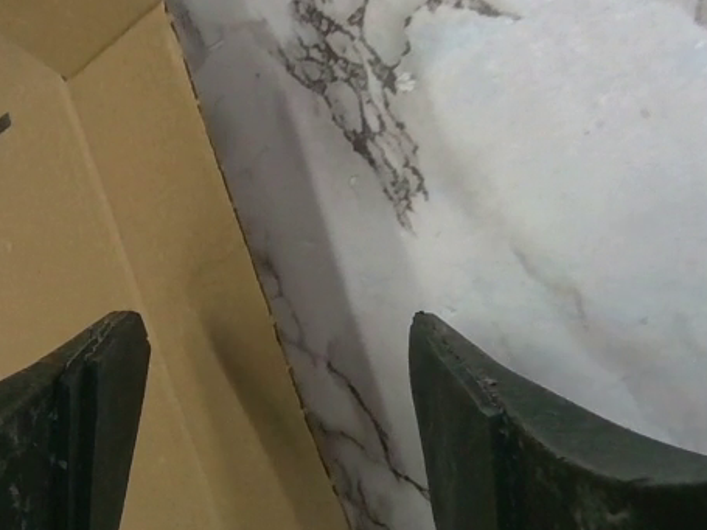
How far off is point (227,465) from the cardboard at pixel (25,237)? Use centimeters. approximately 9.2 cm
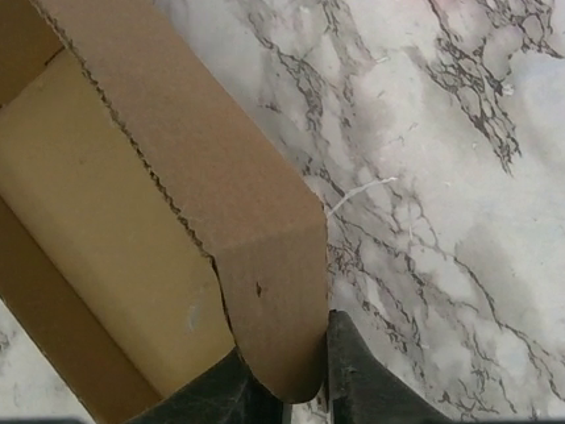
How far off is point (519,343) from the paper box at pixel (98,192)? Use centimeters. approximately 21.3 cm
